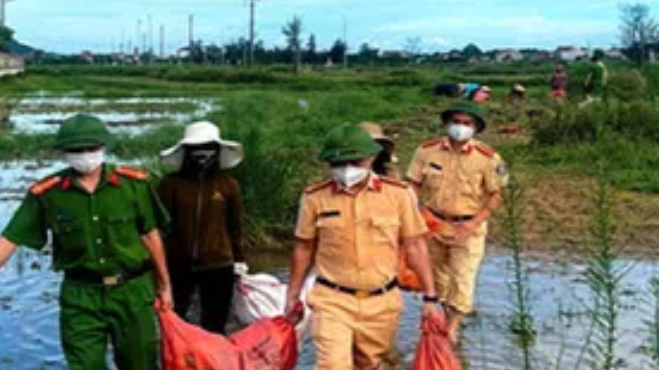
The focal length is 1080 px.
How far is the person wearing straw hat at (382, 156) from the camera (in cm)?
728.5
